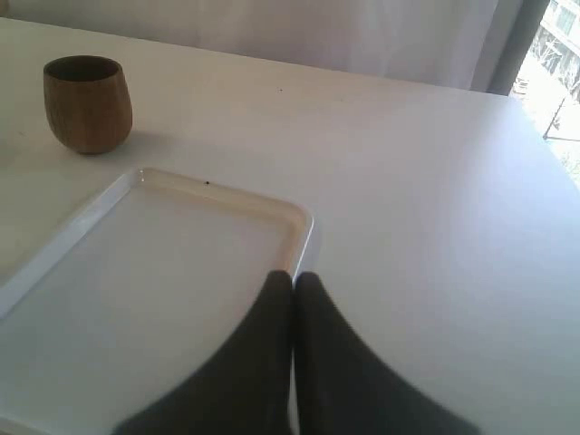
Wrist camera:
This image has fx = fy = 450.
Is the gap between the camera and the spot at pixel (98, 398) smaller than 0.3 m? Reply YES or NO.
YES

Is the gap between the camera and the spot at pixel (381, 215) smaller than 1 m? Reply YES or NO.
YES

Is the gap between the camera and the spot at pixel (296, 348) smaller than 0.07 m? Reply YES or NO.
NO

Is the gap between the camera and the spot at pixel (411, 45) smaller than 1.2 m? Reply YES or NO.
YES

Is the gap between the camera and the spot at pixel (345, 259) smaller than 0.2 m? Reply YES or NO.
NO

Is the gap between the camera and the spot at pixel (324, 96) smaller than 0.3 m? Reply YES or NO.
NO

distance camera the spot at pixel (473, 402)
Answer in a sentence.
The camera sees the spot at pixel (473, 402) at a depth of 0.268 m.

